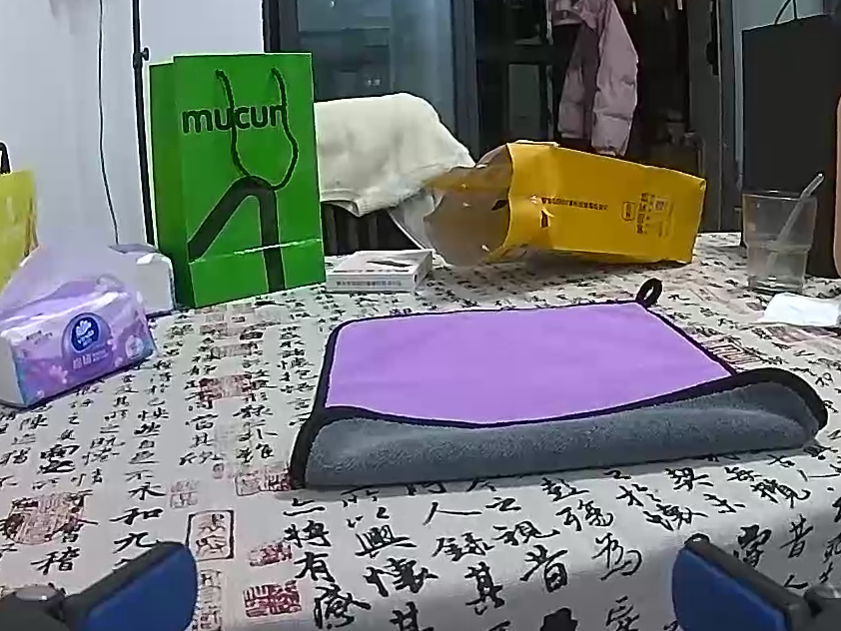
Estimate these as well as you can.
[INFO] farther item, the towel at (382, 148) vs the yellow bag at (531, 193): The towel.
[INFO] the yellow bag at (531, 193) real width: 11 cm.
